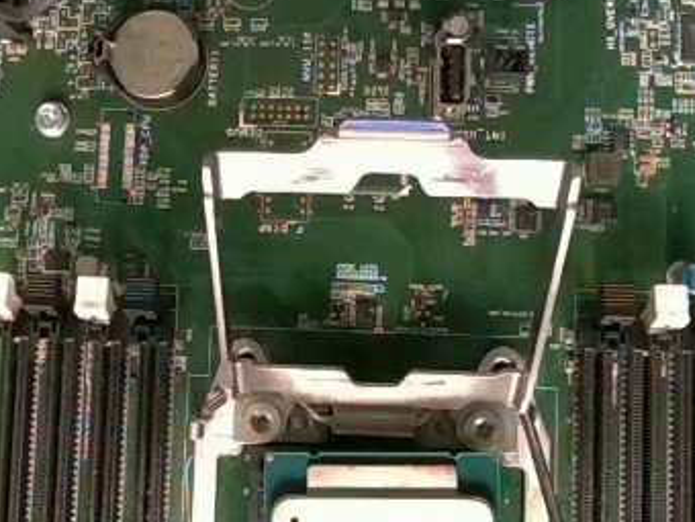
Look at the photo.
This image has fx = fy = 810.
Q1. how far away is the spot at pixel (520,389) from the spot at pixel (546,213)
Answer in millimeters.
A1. ~39 mm

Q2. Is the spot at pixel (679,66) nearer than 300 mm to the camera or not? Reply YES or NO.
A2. YES

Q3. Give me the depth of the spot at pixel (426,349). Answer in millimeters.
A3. ~177 mm

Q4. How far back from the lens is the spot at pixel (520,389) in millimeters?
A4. ~168 mm

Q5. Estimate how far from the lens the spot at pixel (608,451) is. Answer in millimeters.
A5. ~173 mm

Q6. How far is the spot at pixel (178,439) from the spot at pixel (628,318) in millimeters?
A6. ~97 mm

